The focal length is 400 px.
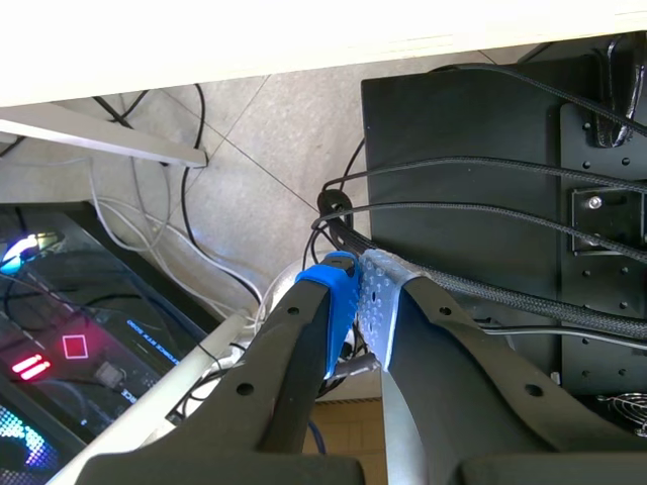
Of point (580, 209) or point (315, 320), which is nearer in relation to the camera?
point (315, 320)

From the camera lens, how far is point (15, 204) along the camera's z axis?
0.808m

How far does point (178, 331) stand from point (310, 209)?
0.377 meters

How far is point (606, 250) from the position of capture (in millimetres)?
330

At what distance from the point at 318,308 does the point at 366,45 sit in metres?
0.083

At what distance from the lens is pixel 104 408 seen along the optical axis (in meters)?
0.656

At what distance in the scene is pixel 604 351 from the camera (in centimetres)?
34.6

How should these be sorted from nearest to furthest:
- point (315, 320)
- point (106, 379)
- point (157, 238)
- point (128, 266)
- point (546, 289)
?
point (315, 320), point (546, 289), point (106, 379), point (128, 266), point (157, 238)

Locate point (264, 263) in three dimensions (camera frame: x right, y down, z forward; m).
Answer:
(-0.140, 0.029, 0.901)

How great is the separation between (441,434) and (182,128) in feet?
2.987

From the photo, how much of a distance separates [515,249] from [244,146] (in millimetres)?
659

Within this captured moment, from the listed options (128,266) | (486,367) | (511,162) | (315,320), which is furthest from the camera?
(128,266)

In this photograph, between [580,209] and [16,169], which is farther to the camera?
[16,169]

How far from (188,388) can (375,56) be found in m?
0.622

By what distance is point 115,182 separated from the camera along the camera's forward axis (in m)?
0.904

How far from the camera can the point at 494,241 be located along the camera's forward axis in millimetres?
351

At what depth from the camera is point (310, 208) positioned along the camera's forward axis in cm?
87.2

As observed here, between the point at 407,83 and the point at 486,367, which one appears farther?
the point at 407,83

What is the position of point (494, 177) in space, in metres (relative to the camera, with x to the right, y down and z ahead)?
(0.146, -0.063, 0.343)

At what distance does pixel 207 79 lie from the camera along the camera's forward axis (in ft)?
0.449

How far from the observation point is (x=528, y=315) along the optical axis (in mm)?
341

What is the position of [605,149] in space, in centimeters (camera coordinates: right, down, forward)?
(22.9, -8.3, 32.2)

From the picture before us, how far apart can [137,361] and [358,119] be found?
2.066ft
